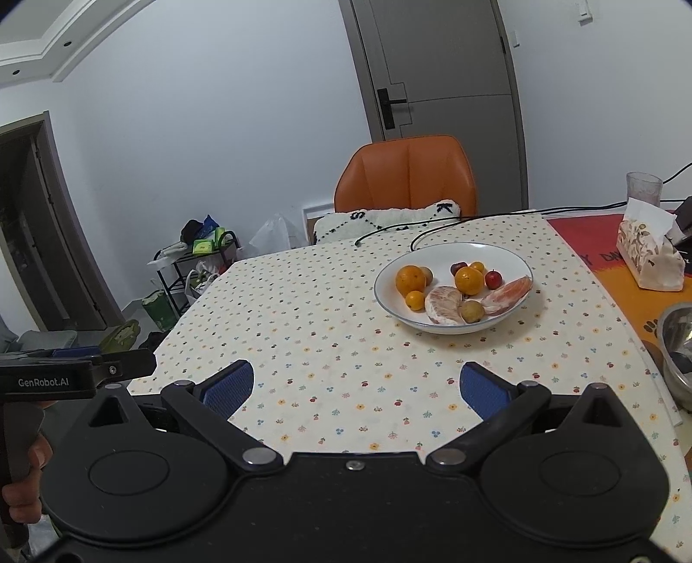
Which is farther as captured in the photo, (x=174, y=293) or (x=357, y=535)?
(x=174, y=293)

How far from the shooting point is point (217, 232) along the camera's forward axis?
74.32 inches

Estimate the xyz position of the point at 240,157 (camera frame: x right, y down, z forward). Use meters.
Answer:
(-0.701, -0.783, 1.777)

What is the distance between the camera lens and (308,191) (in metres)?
1.853

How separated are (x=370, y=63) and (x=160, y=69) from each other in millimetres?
1388

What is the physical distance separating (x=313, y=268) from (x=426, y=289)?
0.239 meters

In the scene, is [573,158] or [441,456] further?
[573,158]

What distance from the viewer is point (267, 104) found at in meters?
1.606

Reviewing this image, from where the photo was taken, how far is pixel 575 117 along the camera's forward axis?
941 mm

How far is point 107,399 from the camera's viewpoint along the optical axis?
0.066 metres

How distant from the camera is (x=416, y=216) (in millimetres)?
919

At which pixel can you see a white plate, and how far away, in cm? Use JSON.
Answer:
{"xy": [502, 256], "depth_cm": 42.0}

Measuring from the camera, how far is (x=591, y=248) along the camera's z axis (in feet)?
1.461

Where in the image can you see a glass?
(643, 186)

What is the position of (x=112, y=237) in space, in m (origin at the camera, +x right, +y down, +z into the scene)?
(-2.045, -0.413, 2.129)

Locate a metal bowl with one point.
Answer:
(679, 351)

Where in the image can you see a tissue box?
(649,256)

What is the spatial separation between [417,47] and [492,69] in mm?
430

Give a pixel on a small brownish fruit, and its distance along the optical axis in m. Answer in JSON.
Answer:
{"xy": [470, 311], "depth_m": 0.349}

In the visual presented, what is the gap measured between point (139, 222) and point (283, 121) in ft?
4.538

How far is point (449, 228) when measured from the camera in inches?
24.76
